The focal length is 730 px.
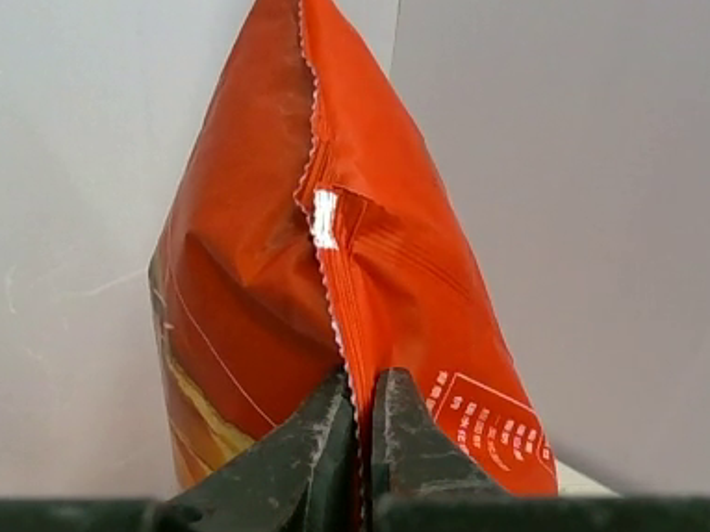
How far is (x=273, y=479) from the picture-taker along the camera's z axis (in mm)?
86

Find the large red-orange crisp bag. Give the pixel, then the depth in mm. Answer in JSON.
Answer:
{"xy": [392, 256], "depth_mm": 142}

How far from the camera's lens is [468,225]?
2.547 ft

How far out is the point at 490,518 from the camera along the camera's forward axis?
32 millimetres

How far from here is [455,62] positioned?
0.694 m

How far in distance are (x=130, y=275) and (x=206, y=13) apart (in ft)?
0.630

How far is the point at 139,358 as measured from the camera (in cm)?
59.6

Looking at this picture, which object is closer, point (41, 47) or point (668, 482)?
point (41, 47)

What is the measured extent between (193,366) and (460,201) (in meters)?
0.634

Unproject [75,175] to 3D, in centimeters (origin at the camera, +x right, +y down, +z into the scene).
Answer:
(-17.2, -5.6, 46.1)

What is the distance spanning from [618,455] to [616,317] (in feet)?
0.605

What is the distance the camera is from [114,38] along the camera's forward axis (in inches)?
17.35

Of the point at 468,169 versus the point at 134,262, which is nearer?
the point at 134,262

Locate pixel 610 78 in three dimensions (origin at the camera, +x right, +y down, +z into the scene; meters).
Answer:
(0.218, -0.159, 0.614)

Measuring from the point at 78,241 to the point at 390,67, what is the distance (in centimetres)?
37.7

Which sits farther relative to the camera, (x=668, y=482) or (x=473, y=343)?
(x=668, y=482)

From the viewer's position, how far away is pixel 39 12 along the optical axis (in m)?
0.396

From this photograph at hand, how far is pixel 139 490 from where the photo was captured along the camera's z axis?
2.232 feet
